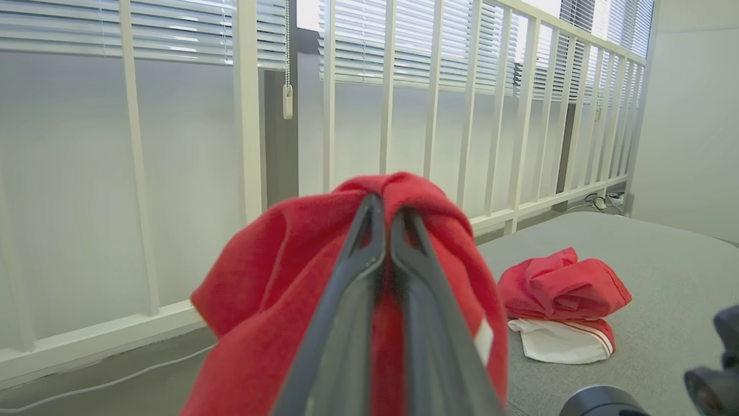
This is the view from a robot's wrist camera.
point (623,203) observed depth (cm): 247.5
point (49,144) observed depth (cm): 68.7
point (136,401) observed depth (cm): 70.7
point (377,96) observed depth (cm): 108.8
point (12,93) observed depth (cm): 62.5
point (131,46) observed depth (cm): 56.0
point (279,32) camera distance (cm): 80.9
